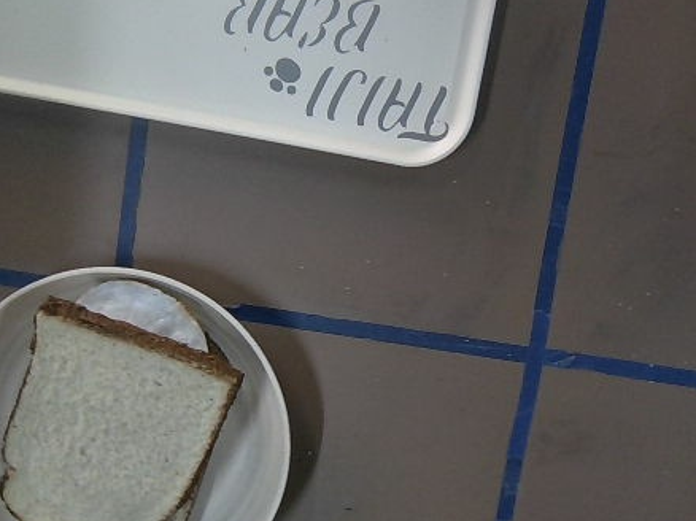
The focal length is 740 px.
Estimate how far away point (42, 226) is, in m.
0.43
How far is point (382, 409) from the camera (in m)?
0.44
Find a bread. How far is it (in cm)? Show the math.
Pixel: (121, 410)
Edge pixels: (17, 405), (201, 471)
Size in the image = sqrt((201 - 17)^2 + (471 - 405)^2) = 195 px
True size ≈ 10.3 cm
Distance = focal length * true size / size in the image = 740 * 10.3 / 195 = 39.1 cm
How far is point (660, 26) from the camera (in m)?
0.41
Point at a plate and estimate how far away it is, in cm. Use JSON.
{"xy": [248, 467], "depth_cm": 43.4}
